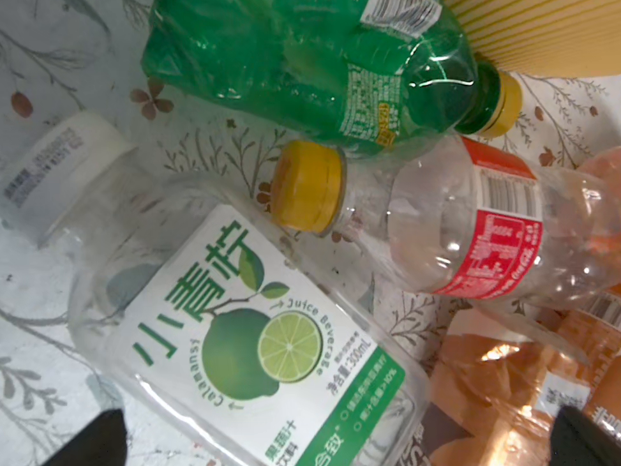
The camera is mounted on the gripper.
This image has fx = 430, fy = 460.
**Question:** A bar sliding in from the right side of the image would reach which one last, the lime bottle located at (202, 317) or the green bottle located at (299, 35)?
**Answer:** The lime bottle

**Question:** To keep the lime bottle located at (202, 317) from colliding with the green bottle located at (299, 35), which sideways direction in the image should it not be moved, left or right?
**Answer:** Right

